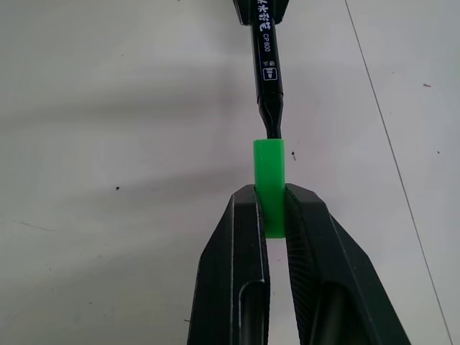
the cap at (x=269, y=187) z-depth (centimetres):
10
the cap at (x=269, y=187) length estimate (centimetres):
3
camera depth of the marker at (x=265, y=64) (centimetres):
12
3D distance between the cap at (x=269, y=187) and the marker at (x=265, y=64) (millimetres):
58
